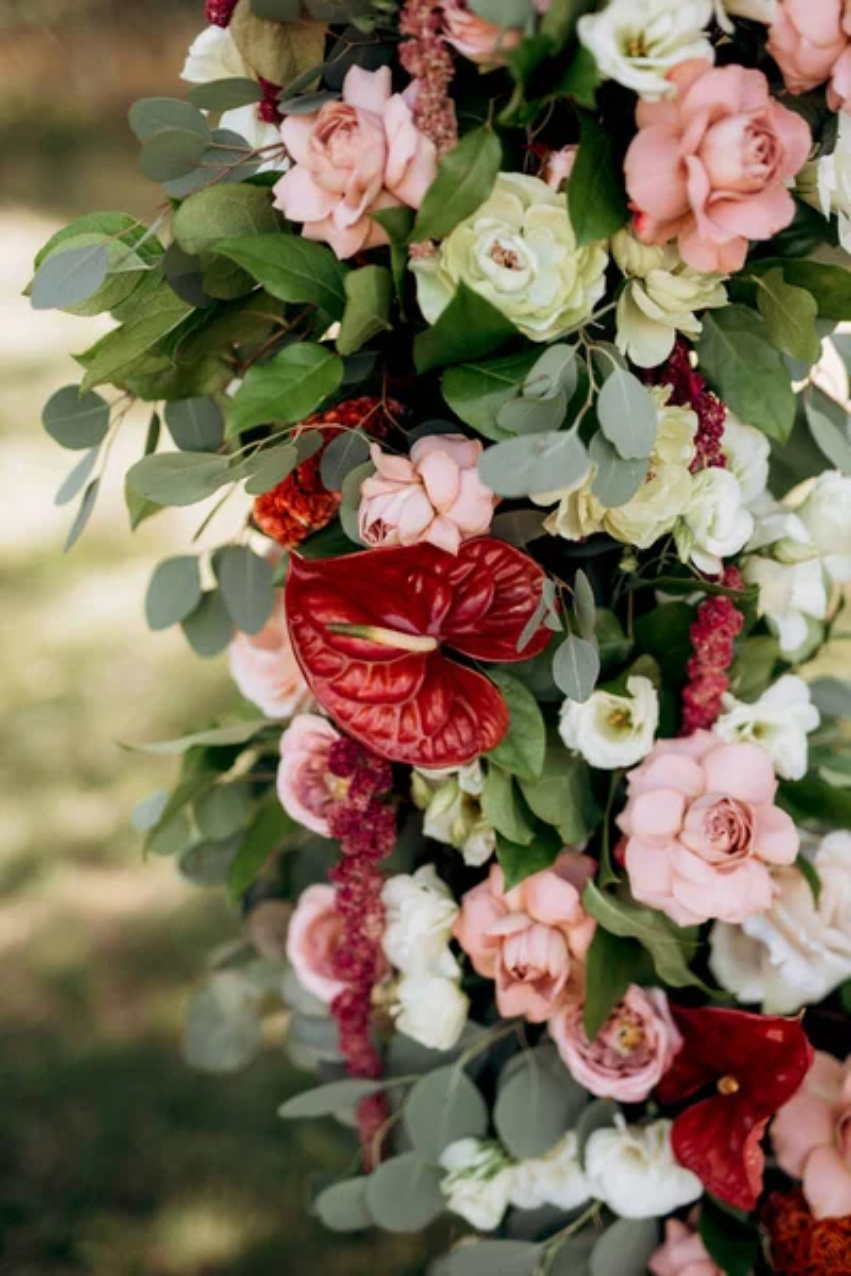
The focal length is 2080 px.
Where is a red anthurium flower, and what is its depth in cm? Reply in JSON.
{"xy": [407, 643], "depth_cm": 97.3}
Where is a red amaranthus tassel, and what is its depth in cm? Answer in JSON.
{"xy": [362, 913], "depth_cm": 111.8}
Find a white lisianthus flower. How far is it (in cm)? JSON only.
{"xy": [518, 260], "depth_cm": 90.7}
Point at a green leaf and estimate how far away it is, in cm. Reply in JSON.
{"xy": [747, 371], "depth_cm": 98.6}
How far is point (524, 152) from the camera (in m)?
0.94
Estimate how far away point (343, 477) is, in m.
0.97
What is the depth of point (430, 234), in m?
0.89
